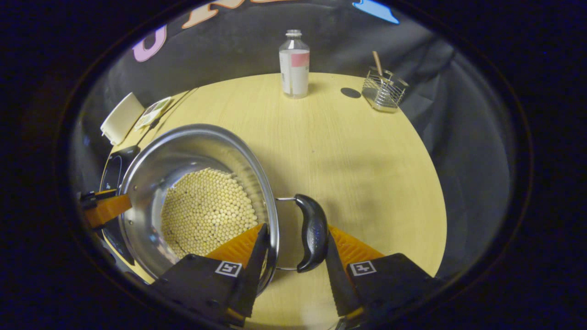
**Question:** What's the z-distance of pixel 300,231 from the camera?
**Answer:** 18.4 centimeters

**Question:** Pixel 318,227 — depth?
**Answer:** 11.5 centimeters

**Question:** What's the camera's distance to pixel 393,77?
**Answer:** 24.7 centimeters

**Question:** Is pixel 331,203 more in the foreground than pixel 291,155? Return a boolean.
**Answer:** True

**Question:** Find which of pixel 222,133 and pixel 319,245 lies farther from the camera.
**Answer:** Pixel 222,133

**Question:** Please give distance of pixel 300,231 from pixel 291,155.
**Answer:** 13.5 centimeters

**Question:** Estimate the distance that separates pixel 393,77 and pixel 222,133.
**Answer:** 42.3 centimeters

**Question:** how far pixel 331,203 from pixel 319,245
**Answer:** 10.4 centimeters

